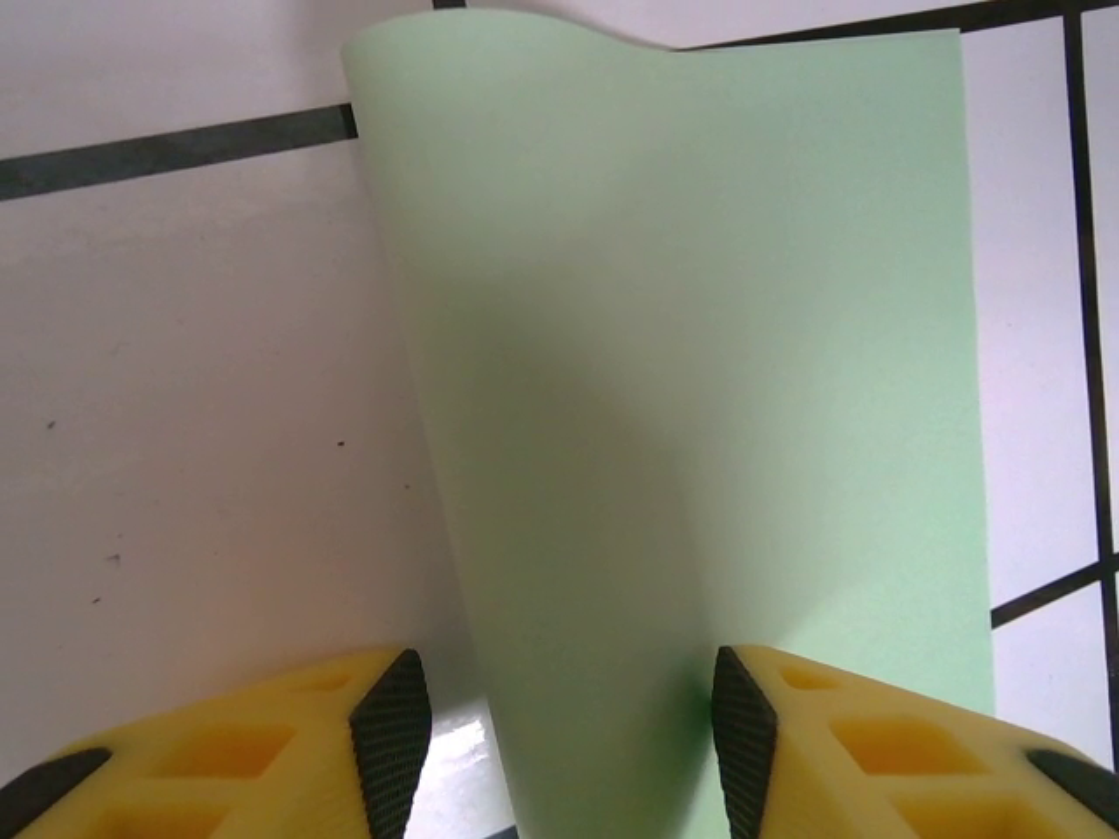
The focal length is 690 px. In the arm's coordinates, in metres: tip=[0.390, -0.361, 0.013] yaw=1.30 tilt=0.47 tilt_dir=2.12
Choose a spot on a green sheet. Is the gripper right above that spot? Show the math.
Green sheet: at (682, 270)
Going straight down, the gripper lands at: (561, 667)
Gap right in the picture: about 0.018 m
Gap up in the picture: about 0.054 m
Picture right, in the arm's axes = (cos(yaw), sin(yaw)) = (cos(1.30), sin(1.30)) = (0.267, 0.964)
Picture up, in the arm's axes = (-sin(yaw), cos(yaw)) = (-0.964, 0.267)
Move = gap right * picture right + gap up * picture up = 0.018 * (0.267, 0.964) + 0.054 * (-0.964, 0.267) = (-0.047, 0.032) m
New position = tip + move = (0.390, -0.361) + (-0.047, 0.032) = (0.343, -0.329) m
Distance to move = sqrt((-0.047)^2 + 0.032^2) = 0.057 m
Lined up (within 0.02 m)? 0.057 >= 0.02, so no
